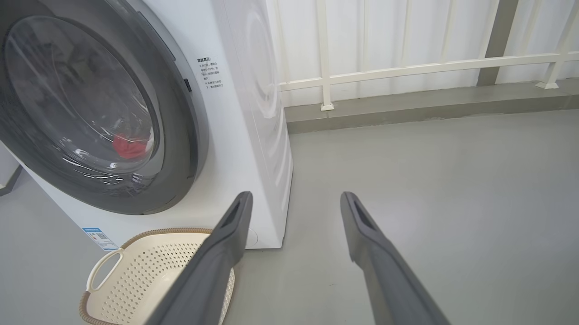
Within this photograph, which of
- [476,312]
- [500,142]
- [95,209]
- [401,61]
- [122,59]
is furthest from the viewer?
[401,61]

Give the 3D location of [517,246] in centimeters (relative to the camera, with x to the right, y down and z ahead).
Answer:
(60.6, 17.2, 55.8)

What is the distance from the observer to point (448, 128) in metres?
1.110

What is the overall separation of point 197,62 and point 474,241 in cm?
78.8

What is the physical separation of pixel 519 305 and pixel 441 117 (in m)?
1.032

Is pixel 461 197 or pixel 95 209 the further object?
pixel 461 197

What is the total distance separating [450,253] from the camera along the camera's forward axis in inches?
22.90

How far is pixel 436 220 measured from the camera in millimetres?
676

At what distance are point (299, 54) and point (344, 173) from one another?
0.827m

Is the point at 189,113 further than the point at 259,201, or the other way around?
the point at 259,201

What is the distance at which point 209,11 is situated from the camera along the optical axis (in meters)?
0.317

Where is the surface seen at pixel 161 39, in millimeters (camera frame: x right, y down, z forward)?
(-190, -211, 323)

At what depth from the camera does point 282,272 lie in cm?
61.8

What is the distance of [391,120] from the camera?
1242 mm

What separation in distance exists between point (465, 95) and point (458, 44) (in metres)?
0.280

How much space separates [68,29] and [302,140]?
1020 millimetres

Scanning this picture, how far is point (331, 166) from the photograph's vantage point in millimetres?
1004

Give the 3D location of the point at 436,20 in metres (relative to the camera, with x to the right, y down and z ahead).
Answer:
(0.771, -0.841, 1.110)

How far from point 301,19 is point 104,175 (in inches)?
48.57

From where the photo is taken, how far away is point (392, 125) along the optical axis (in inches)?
48.73

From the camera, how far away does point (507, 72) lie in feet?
4.069

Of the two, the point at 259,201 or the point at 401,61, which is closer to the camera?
the point at 259,201

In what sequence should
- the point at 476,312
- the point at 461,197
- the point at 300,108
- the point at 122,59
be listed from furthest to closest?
the point at 300,108
the point at 461,197
the point at 476,312
the point at 122,59
